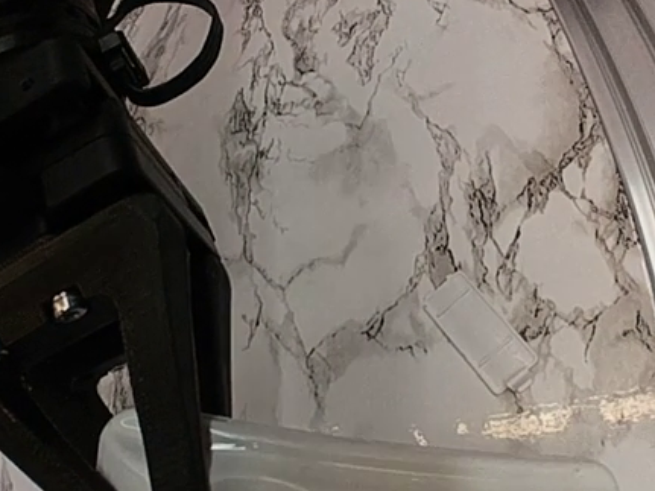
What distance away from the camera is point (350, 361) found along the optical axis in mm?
240

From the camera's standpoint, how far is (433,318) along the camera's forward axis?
22.7 centimetres

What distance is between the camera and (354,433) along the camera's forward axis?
8.90 inches

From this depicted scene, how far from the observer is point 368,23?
0.314 m

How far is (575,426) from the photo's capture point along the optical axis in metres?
0.182

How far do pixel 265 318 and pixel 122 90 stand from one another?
0.165 m

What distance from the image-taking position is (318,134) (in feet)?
0.984

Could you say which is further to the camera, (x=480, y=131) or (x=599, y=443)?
(x=480, y=131)

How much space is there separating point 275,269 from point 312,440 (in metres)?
0.177

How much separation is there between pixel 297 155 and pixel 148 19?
29.6cm

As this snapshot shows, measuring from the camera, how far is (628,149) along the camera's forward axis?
208mm

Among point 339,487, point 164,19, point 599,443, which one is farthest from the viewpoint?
point 164,19

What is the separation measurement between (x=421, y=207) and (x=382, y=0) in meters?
0.160

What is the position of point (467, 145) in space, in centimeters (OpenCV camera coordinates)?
(7.0, -5.1, 25.0)

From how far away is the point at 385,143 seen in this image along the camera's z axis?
0.898ft

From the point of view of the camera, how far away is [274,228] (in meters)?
0.291

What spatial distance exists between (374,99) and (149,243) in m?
0.223

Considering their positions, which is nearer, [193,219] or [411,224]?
[193,219]

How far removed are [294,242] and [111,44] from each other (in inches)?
6.60

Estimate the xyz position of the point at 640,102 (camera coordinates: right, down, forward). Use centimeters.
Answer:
(15.1, -7.2, 21.2)

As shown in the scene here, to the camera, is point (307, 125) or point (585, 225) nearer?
point (585, 225)

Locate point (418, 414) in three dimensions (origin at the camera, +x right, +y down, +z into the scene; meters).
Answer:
(0.040, 0.074, 0.215)

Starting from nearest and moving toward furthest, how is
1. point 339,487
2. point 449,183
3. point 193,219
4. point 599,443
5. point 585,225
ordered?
point 339,487, point 193,219, point 599,443, point 585,225, point 449,183
